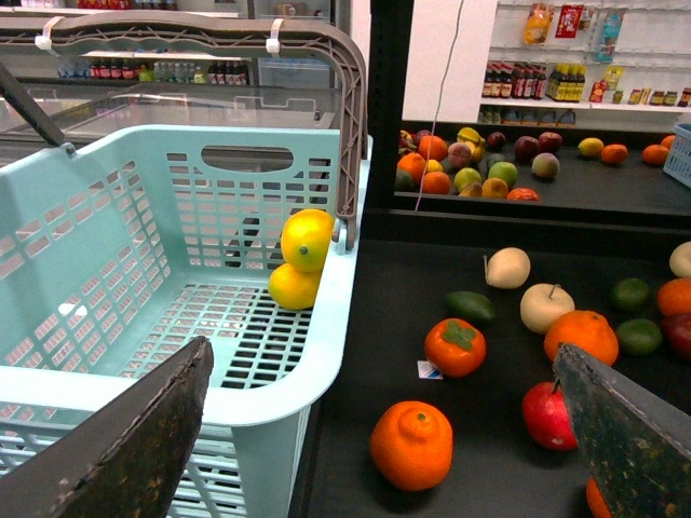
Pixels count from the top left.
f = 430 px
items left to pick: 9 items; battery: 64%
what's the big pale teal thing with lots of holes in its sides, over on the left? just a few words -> a plastic shopping basket
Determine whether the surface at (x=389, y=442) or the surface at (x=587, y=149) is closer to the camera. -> The surface at (x=389, y=442)
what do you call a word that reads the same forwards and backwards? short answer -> a palindrome
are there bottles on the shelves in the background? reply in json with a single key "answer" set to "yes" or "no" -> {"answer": "yes"}
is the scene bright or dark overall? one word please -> bright
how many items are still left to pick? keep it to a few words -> 9 items
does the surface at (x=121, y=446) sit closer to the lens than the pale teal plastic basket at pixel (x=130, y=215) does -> Yes
